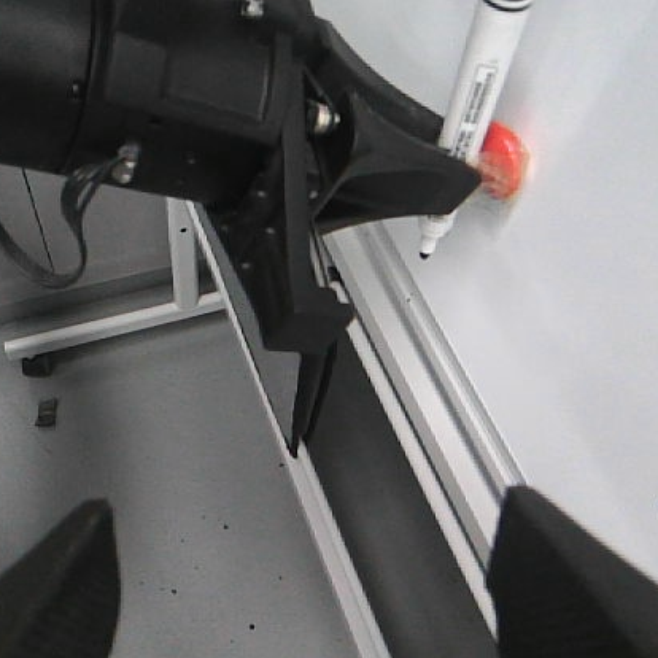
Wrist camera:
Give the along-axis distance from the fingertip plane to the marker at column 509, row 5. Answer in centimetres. 15.1 cm
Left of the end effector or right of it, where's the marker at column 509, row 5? right
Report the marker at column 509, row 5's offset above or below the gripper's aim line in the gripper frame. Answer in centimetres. up 8.1 cm
